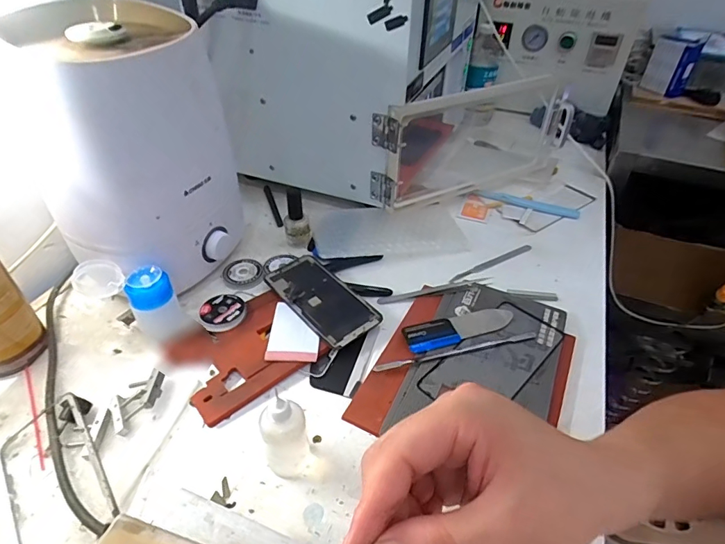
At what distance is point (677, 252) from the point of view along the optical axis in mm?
722

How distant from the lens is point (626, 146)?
0.69 metres

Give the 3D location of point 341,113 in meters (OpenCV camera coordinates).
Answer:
(-0.026, -0.197, 0.552)

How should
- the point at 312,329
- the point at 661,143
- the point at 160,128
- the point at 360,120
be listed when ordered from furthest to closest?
the point at 661,143, the point at 360,120, the point at 312,329, the point at 160,128

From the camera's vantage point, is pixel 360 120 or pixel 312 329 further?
pixel 360 120

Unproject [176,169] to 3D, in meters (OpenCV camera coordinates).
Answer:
(-0.179, -0.098, 0.428)

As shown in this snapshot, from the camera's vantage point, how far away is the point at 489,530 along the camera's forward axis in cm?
17.3

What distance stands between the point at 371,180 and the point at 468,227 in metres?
0.15

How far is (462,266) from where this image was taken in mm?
551

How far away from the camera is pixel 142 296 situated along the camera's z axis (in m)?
0.42

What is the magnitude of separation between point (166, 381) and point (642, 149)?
737 mm

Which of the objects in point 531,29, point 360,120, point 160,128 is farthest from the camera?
point 531,29

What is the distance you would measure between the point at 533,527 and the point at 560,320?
1.069ft

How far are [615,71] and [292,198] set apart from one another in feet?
2.02

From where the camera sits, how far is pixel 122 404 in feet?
1.28

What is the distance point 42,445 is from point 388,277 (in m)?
0.36

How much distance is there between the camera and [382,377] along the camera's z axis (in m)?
0.42

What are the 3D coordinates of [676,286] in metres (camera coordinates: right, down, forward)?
(0.542, 0.026, 0.767)

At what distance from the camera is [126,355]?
17.39 inches

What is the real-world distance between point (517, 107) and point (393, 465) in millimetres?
873

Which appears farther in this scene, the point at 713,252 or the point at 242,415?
the point at 713,252

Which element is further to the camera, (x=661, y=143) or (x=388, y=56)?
(x=661, y=143)

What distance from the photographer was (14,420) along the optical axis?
379 millimetres
